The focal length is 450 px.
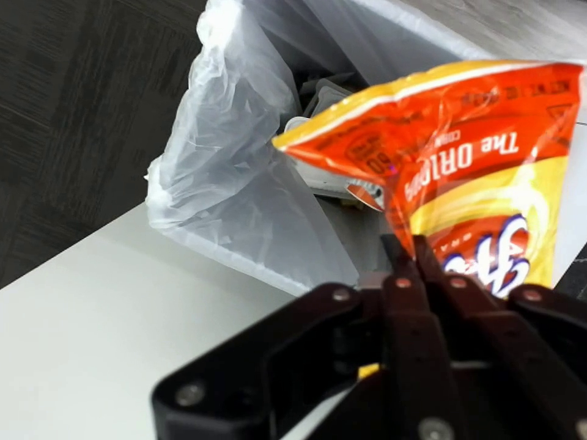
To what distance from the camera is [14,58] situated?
1297 mm

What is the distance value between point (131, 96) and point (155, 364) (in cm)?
84.4

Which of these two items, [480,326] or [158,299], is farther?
[158,299]

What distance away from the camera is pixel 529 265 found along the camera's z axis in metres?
0.171

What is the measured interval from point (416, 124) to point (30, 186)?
1.509 m

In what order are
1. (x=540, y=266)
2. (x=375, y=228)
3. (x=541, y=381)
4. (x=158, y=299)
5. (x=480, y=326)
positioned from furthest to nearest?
(x=375, y=228), (x=158, y=299), (x=540, y=266), (x=480, y=326), (x=541, y=381)

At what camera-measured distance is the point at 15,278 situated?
151.7 cm

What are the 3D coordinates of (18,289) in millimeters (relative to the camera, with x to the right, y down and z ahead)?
(-430, 110, 738)

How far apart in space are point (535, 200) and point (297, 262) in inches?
18.06

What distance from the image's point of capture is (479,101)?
0.150m

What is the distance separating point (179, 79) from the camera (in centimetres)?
126.1

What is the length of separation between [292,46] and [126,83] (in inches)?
30.00

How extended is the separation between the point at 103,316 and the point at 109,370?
0.117 meters

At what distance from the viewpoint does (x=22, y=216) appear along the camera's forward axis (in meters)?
1.444

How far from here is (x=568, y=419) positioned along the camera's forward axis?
69mm

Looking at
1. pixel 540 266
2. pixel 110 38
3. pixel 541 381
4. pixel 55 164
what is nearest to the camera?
pixel 541 381

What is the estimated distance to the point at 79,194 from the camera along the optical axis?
139.8cm

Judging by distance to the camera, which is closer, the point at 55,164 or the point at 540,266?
the point at 540,266

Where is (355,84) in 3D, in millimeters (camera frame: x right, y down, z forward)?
(134, -290, 955)

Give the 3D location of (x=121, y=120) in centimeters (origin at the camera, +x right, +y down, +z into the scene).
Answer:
(-48.4, -28.2, 131.4)

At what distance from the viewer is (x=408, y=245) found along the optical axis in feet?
0.504

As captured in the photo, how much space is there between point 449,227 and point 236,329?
29.49 inches

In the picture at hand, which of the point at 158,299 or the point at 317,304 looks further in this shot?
the point at 158,299
